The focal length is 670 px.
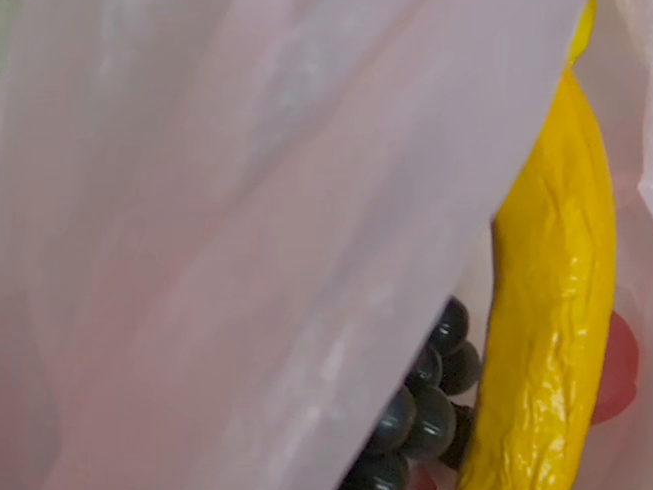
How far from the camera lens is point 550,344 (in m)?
0.183

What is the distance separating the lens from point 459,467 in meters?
0.191

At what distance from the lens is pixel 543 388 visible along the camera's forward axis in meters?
0.183

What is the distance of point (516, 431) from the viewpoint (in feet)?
0.603
